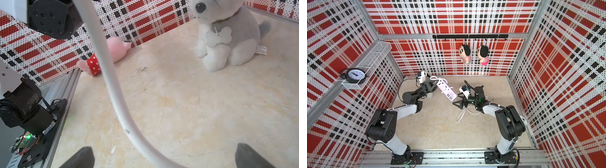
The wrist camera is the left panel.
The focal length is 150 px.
[request] how to center the jaws on the grey husky plush seen at (222, 12)? left or right, up or down, how much
Options: left 114 millimetres, then down 58 millimetres | left 114 millimetres, then up 58 millimetres | right 114 millimetres, then down 58 millimetres | right 114 millimetres, then up 58 millimetres
[reply] right 114 millimetres, then up 58 millimetres
[request] What is the depth value of the grey husky plush seen at (222, 12)?
Options: 173 millimetres | 481 millimetres | 288 millimetres | 802 millimetres
[reply] 288 millimetres
